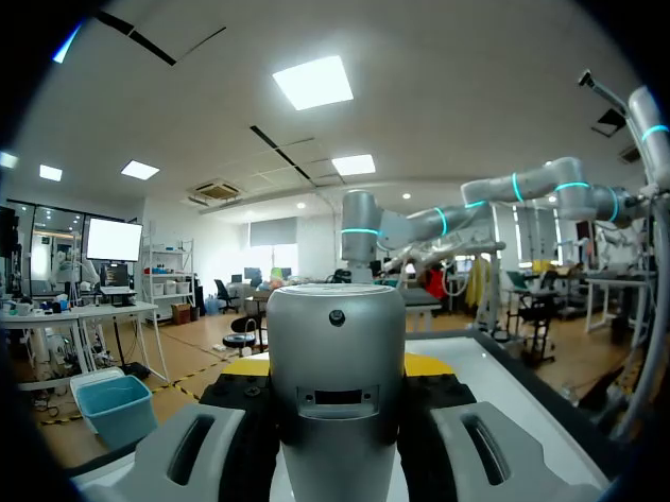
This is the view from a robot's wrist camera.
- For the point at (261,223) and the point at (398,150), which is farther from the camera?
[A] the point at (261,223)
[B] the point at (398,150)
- A
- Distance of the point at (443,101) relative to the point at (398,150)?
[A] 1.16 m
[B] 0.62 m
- A
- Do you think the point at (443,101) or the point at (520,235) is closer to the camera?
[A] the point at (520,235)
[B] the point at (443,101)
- B
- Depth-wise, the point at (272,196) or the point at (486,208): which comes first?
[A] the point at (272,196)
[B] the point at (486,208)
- B
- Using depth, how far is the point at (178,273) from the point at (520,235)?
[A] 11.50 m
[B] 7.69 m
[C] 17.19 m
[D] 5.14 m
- B
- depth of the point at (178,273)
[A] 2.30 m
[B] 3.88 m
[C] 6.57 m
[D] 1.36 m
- B
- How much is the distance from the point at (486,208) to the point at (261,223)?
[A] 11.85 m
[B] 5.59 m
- B
